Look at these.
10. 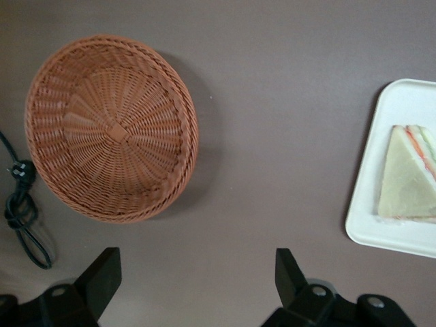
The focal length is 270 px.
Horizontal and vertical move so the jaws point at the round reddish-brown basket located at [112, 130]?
left 17.1 cm, up 6.6 cm
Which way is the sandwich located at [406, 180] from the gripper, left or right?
right
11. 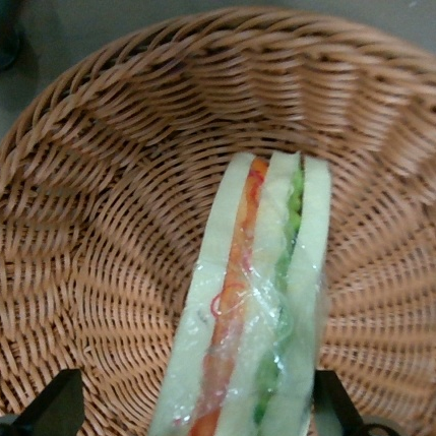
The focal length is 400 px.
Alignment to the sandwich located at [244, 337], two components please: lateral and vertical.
right 1.7 cm, up 2.4 cm
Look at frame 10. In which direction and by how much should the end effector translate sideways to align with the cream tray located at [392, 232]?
right 30.0 cm
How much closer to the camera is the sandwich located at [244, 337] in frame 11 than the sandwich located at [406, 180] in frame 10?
23.0 cm
